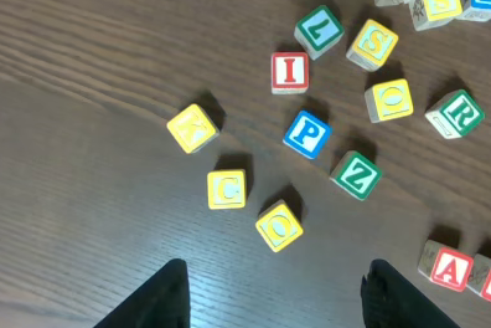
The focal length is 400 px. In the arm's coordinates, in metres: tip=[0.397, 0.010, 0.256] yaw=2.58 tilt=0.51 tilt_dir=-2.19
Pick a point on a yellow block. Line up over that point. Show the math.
Yellow block: at (279, 227)
Where the gripper would land: (262, 195)
Error right in the image ≈ 0.014 m
Error up in the image ≈ -0.023 m
Image right, in the arm's axes = (cos(yaw), sin(yaw)) = (cos(2.58), sin(2.58)) = (-0.846, 0.533)
Image up, in the arm's axes = (-sin(yaw), cos(yaw)) = (-0.533, -0.846)
Move = error right × image right + error up × image up = 0.014 × (-0.846, 0.533) + (-0.023) × (-0.533, -0.846) = (0.000, 0.027) m
New position = tip + move = (0.397, 0.010) + (0.000, 0.027) = (0.397, 0.037) m
Distance to move = √(0.000² + 0.027²) = 0.027 m
Lined up before the move (within 0.02 m)? 0.027 ≥ 0.02, so no
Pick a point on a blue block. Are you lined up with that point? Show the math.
Blue block: at (308, 136)
Where the gripper would land: (262, 195)
Error right in the image ≈ 0.036 m
Error up in the image ≈ 0.051 m
Image right, in the arm's axes = (cos(yaw), sin(yaw)) = (cos(2.58), sin(2.58)) = (-0.846, 0.533)
Image up, in the arm's axes = (-sin(yaw), cos(yaw)) = (-0.533, -0.846)
Move = error right × image right + error up × image up = 0.036 × (-0.846, 0.533) + 0.051 × (-0.533, -0.846) = (-0.058, -0.024) m
New position = tip + move = (0.397, 0.010) + (-0.058, -0.024) = (0.339, -0.014) m
Distance to move = √((-0.058)² + (-0.024)²) = 0.063 m
Lined up (within 0.02 m)? 0.063 ≥ 0.02, so no
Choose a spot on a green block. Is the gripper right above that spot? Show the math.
Green block: at (357, 175)
Where the gripper would land: (262, 195)
Error right in the image ≈ 0.078 m
Error up in the image ≈ 0.019 m
Image right, in the arm's axes = (cos(yaw), sin(yaw)) = (cos(2.58), sin(2.58)) = (-0.846, 0.533)
Image up, in the arm's axes = (-sin(yaw), cos(yaw)) = (-0.533, -0.846)
Move = error right × image right + error up × image up = 0.078 × (-0.846, 0.533) + 0.019 × (-0.533, -0.846) = (-0.076, 0.026) m
New position = tip + move = (0.397, 0.010) + (-0.076, 0.026) = (0.321, 0.036) m
Distance to move = √((-0.076)² + 0.026²) = 0.080 m
Lined up (within 0.02 m)? 0.080 ≥ 0.02, so no
